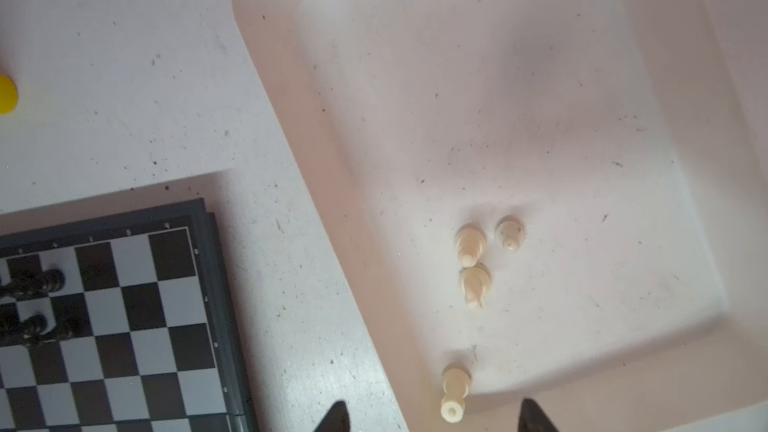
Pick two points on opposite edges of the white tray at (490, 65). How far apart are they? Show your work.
True span ≈ 18.6 cm
Edges: (327, 230), (731, 84)
Span in pixels = √((731 - 327)² + (230 - 84)²) = 430 px
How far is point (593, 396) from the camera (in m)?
0.19
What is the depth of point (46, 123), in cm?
23.4
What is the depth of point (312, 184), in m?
0.17
